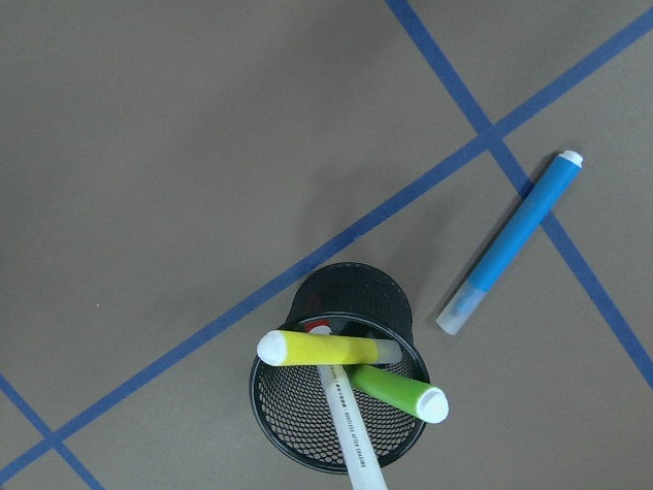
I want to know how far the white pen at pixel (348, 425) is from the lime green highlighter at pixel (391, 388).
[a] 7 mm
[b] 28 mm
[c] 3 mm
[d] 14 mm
[b]

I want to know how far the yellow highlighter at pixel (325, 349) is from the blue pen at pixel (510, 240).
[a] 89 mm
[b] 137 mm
[b]

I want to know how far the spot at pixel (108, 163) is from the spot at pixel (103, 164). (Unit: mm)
4 mm

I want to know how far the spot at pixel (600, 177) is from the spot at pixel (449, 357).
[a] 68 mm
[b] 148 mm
[b]

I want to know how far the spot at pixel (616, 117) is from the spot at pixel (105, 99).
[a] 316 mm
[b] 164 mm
[a]

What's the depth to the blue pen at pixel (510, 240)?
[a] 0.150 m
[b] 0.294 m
[b]

